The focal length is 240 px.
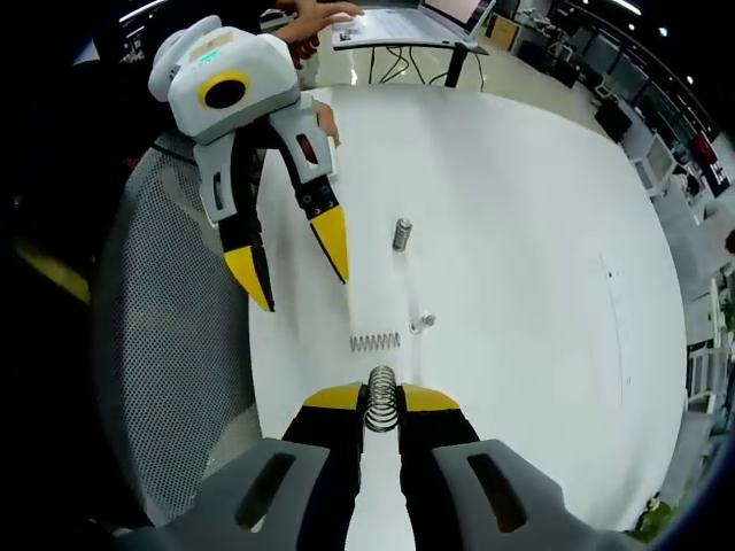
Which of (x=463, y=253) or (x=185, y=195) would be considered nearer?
(x=185, y=195)

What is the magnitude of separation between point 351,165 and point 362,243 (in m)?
0.129

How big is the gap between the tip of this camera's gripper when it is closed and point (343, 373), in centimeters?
13.0

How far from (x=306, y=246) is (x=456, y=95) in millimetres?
473

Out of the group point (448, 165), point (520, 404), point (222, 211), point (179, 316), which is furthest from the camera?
point (448, 165)

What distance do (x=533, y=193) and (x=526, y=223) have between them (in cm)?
7.4

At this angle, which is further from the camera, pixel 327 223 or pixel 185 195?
pixel 185 195

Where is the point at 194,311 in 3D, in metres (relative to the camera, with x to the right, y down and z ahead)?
(-0.200, 0.035, 0.211)

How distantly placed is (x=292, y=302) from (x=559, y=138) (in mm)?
688

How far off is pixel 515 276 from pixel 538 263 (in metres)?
0.051

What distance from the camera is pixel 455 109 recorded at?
1.273 feet

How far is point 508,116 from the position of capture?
40.0 cm

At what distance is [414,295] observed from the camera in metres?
0.272

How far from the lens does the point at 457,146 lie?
35.0 cm

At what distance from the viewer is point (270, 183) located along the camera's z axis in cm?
31.4

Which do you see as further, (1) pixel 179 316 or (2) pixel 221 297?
(2) pixel 221 297

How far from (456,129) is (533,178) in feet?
0.544

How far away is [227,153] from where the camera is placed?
122 millimetres

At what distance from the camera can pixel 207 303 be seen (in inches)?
9.06

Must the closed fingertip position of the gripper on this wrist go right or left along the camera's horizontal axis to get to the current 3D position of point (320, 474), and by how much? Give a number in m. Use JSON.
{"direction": "left", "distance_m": 0.018}

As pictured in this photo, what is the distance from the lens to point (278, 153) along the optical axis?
332 millimetres

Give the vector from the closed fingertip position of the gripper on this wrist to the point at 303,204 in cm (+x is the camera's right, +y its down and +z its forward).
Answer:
(-4.9, -10.8, 1.5)

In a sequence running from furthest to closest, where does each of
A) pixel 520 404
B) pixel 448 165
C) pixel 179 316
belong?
pixel 448 165, pixel 520 404, pixel 179 316

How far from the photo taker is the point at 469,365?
0.818 ft

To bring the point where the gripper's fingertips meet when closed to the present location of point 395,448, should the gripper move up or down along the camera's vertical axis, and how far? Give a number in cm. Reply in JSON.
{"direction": "down", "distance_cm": 12.2}

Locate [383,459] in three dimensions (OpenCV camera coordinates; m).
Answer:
(0.007, 0.198, 0.215)

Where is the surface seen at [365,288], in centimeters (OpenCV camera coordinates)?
(-1.2, 1.0, 27.2)
